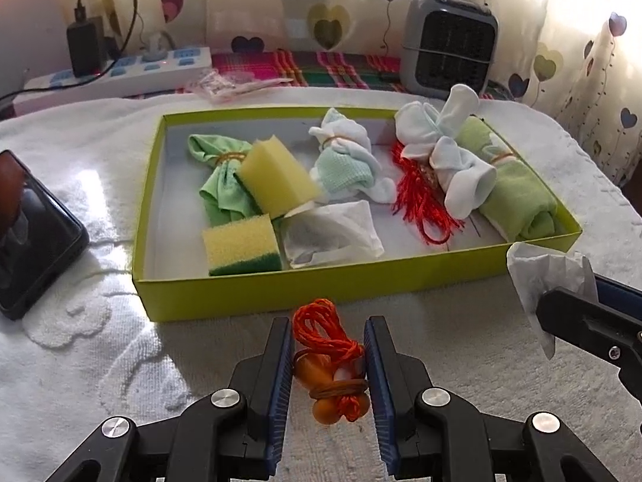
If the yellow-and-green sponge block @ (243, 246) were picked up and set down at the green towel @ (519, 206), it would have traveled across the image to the right.
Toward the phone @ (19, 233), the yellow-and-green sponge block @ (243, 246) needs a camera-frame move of 15.7 centimetres to the left, 0.6 centimetres up and 0.7 centimetres forward.
